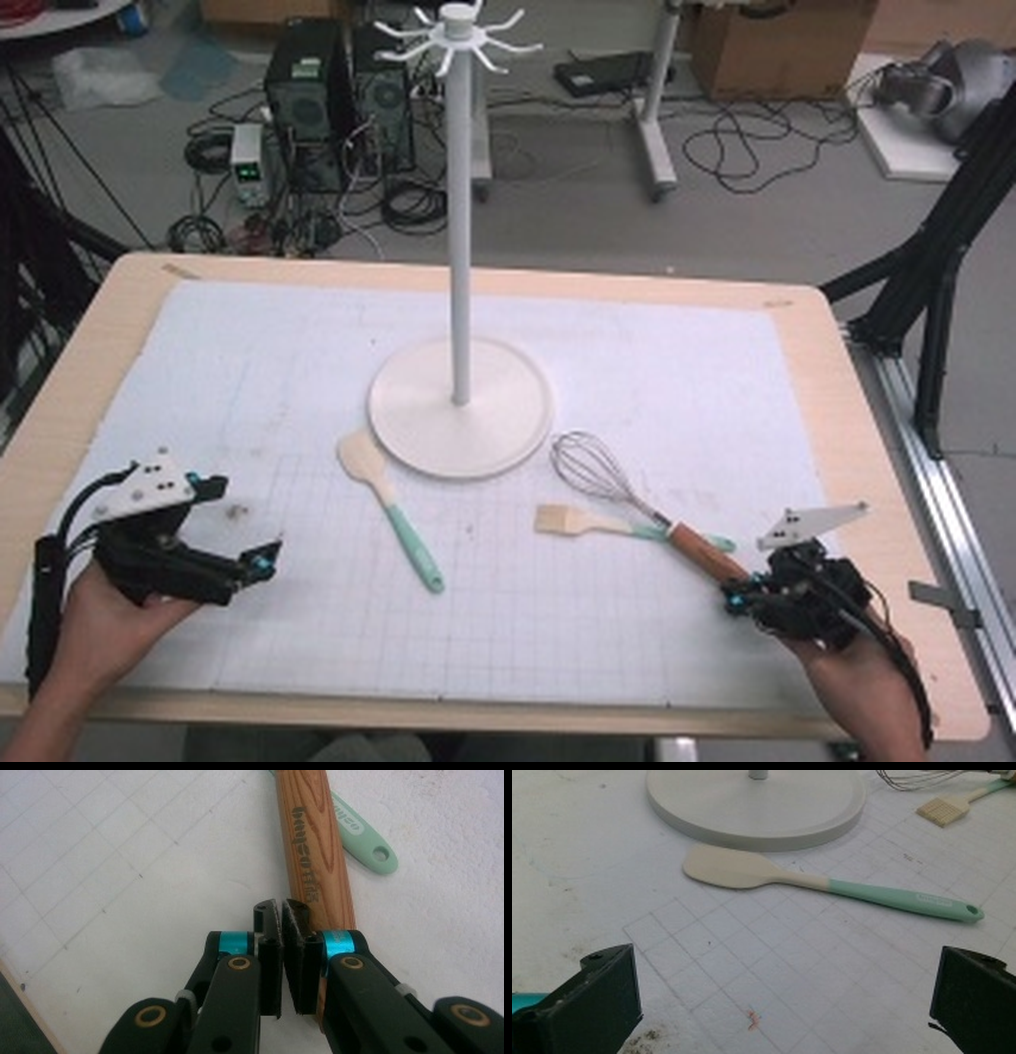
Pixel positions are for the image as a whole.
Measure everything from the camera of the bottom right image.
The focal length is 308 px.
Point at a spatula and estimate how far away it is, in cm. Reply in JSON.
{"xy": [821, 882], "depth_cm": 21.3}
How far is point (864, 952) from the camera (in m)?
0.185
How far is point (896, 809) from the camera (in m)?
0.294
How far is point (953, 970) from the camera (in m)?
0.090
